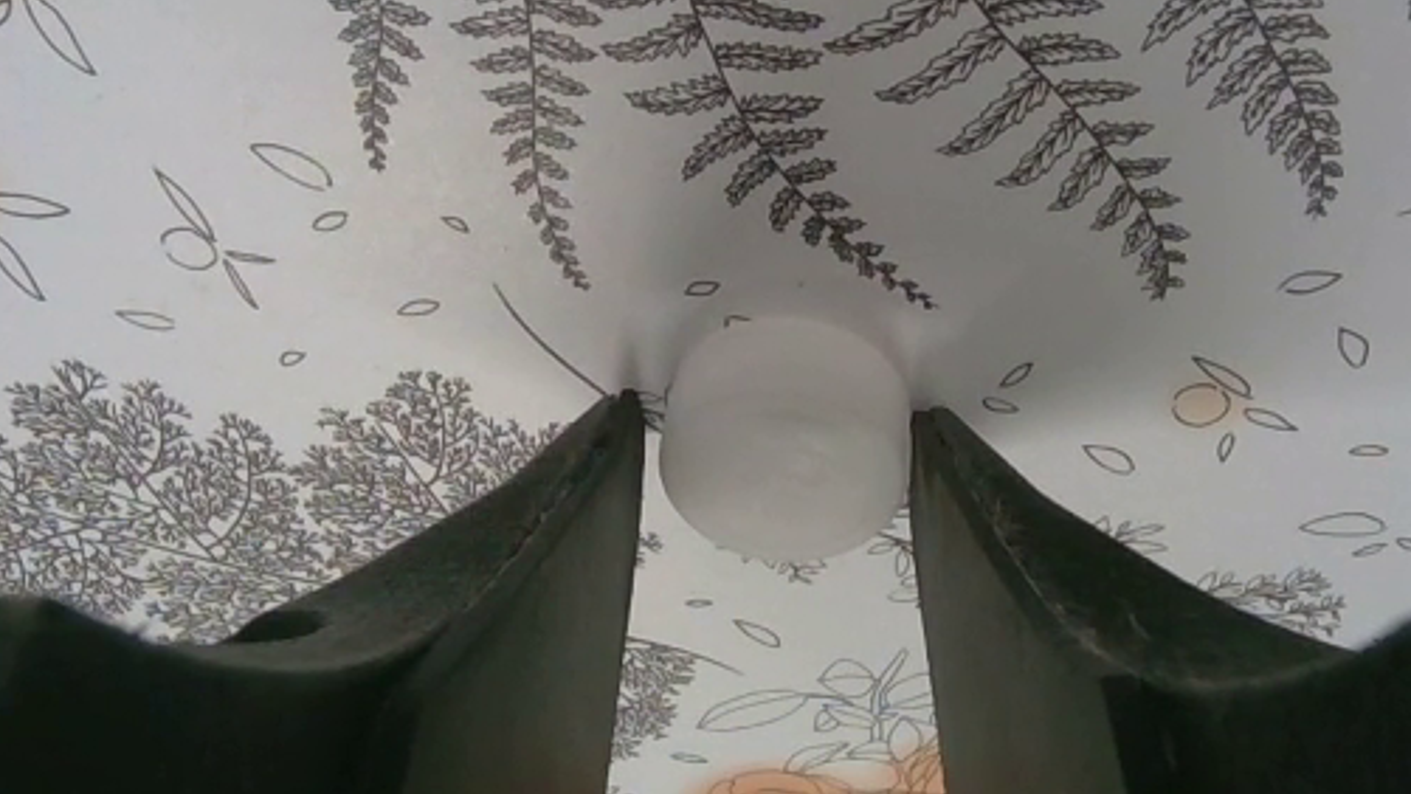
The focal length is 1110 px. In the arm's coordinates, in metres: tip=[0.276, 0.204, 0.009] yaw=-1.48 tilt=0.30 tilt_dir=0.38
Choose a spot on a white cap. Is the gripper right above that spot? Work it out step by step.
White cap: pixel (781, 457)
Going straight down, the gripper lands at: (772, 425)
Gap right in the picture ≈ 0.002 m
Gap up in the picture ≈ 0.004 m
Picture right, in the arm's axes = (cos(yaw), sin(yaw)) = (cos(-1.48), sin(-1.48)) = (0.091, -0.996)
Picture up, in the arm's axes = (-sin(yaw), cos(yaw)) = (0.996, 0.091)
Move = gap right × picture right + gap up × picture up = 0.002 × (0.091, -0.996) + 0.004 × (0.996, 0.091) = (0.004, -0.002) m
Target = tip + move = (0.276, 0.204) + (0.004, -0.002) = (0.280, 0.202) m
Length of the move = √(0.004² + (-0.002)²) = 0.004 m
Lined up (within 0.02 m)? 0.004 < 0.02, so yes
